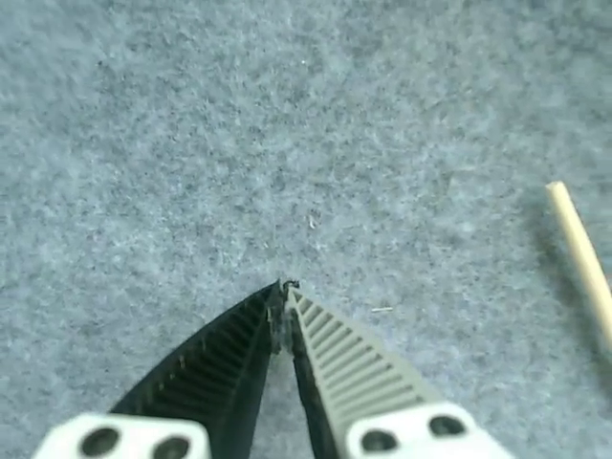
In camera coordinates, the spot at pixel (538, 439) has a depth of 14 cm.
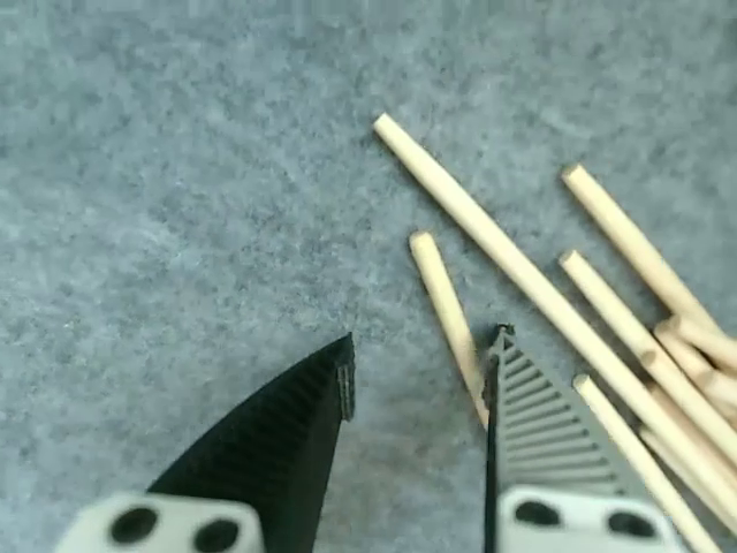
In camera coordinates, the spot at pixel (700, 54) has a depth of 10 cm.
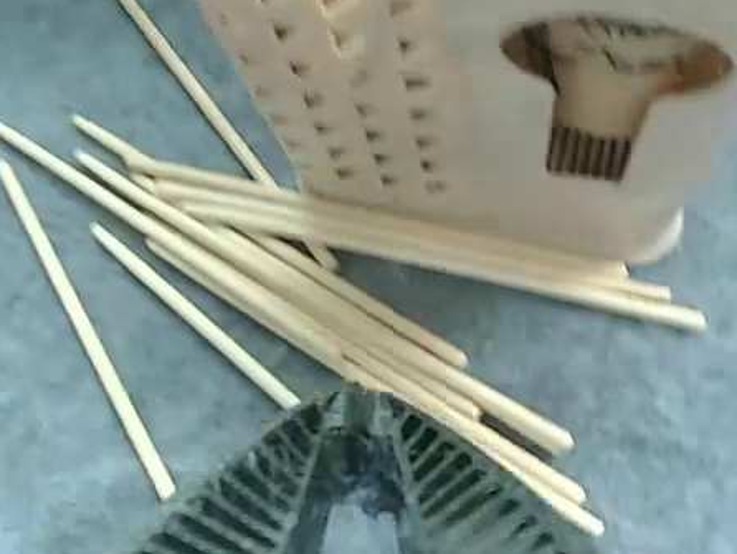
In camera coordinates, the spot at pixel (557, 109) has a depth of 19 cm.
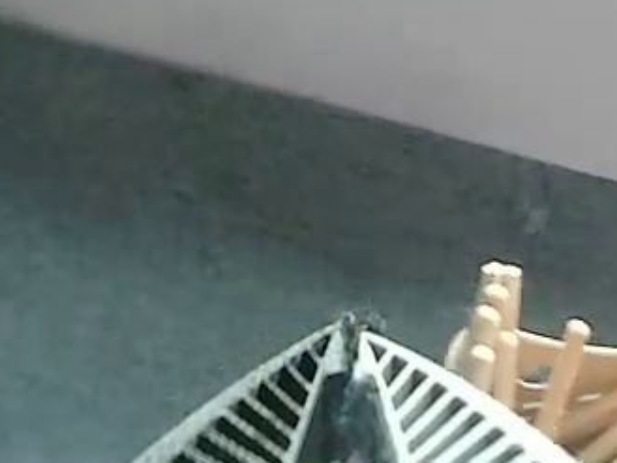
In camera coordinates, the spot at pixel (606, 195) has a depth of 47 cm.
